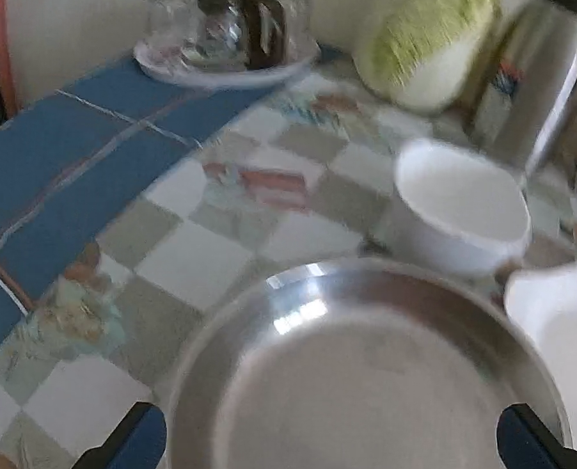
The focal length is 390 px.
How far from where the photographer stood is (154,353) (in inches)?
8.94

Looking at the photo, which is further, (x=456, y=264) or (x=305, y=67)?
(x=305, y=67)

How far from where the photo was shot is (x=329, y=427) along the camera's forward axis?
204 mm

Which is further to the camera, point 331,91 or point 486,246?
point 331,91

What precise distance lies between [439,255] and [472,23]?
0.289 meters

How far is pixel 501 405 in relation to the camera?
212mm

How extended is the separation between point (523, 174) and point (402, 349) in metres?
0.318

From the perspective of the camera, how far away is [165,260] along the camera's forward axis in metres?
0.278

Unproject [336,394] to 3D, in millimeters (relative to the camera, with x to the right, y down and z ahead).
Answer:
(28, 95, 219)

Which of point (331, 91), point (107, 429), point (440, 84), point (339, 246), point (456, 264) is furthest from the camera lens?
point (331, 91)

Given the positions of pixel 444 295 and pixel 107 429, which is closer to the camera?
pixel 107 429

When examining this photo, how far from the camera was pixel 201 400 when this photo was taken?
0.197m

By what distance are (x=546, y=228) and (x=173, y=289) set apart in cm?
36.7

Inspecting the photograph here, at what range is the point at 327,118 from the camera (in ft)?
1.423

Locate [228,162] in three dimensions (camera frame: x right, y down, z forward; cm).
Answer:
(-5.7, -6.8, 36.1)

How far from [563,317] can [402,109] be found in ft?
1.064

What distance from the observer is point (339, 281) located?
0.251 m

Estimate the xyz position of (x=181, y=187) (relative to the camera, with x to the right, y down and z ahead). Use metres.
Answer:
(-0.093, -0.042, 0.333)

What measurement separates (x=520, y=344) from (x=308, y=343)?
141 mm

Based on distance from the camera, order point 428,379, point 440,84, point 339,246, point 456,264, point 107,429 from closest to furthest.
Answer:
point 107,429
point 428,379
point 456,264
point 339,246
point 440,84

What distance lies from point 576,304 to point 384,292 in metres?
0.188

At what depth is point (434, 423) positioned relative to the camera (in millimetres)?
208

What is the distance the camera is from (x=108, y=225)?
0.977 ft
